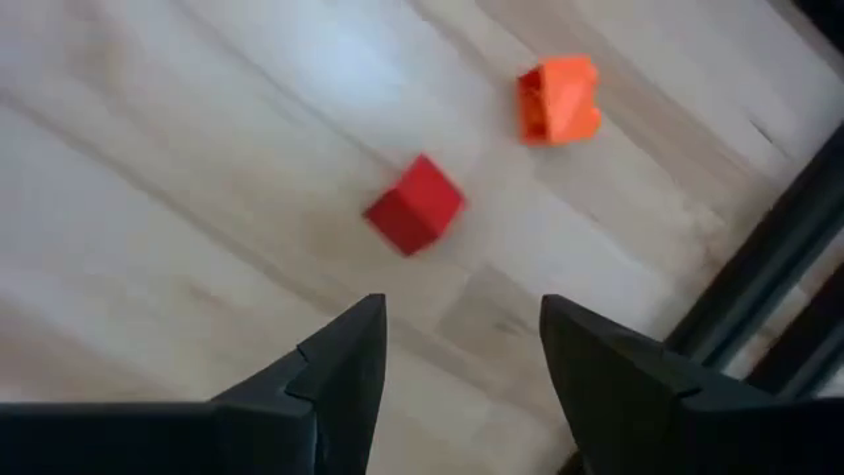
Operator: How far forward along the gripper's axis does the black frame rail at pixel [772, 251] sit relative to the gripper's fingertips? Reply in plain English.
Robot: Along the tool axis, the black frame rail at pixel [772, 251] sits beyond the tool tip by 10.7 cm.
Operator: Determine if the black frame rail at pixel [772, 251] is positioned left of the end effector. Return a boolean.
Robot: False
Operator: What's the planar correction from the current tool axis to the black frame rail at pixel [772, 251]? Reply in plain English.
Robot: In the gripper frame, pointing the fingers straight at the black frame rail at pixel [772, 251] calls for a shift of 16.6 cm to the right and 2.7 cm down.
